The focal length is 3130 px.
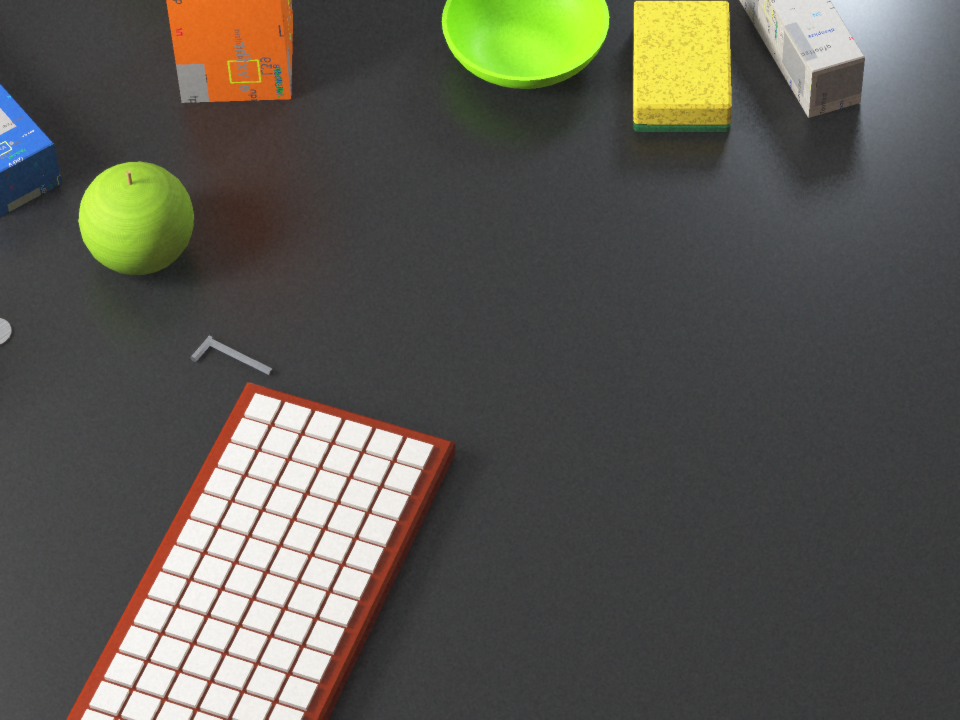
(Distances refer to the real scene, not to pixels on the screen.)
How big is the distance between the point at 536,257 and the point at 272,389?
18.9 centimetres

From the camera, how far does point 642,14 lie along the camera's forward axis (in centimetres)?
198.4

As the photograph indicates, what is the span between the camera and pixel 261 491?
1771mm

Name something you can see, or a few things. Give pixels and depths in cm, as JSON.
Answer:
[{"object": "hex key", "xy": [230, 352], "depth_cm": 185.0}, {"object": "sponge", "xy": [682, 66], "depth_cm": 195.5}]

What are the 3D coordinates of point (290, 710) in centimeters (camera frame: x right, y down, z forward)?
(-10.2, 18.8, 168.0)

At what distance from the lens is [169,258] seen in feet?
6.131

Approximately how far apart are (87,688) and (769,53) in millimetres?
621

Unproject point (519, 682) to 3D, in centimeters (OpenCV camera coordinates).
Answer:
(2.2, 17.6, 170.7)

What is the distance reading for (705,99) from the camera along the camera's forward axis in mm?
1937

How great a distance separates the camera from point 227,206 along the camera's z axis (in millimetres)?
1927

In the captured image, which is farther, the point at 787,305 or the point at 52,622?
the point at 787,305

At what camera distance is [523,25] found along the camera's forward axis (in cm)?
201.0

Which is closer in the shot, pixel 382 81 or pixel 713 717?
pixel 713 717

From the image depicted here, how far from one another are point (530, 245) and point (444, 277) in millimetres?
57

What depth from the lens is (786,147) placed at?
194.4 cm

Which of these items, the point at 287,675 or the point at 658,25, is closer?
the point at 287,675

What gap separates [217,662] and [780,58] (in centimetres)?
55.9

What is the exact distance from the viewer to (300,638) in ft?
5.606
